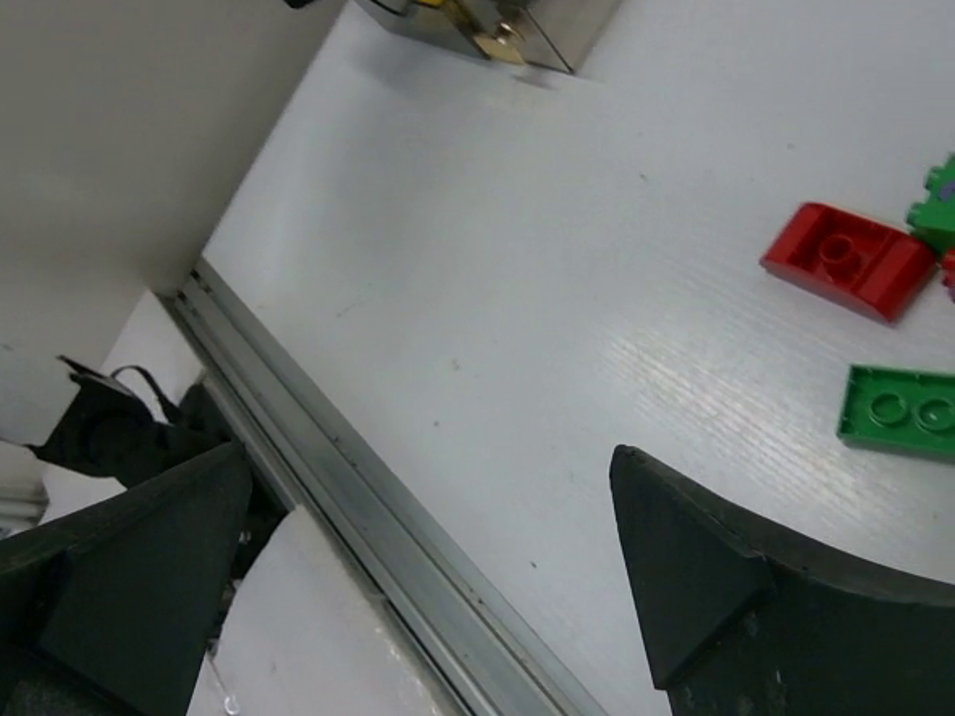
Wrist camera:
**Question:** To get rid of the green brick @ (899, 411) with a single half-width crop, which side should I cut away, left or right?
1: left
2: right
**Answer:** 2

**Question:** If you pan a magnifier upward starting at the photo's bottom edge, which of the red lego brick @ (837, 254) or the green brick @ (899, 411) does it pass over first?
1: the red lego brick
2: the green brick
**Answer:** 2

